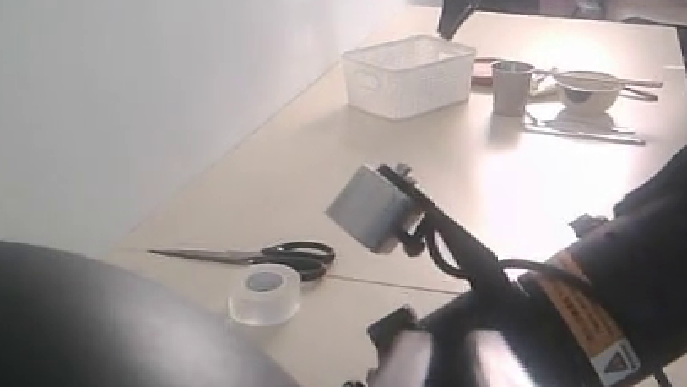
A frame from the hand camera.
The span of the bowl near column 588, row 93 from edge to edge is 0.09 m.
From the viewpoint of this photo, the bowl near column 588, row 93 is 1.30 m away.
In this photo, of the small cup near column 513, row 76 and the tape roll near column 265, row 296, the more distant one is the small cup.
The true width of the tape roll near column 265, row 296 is 0.06 m.
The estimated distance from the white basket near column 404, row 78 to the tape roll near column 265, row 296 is 0.56 m.
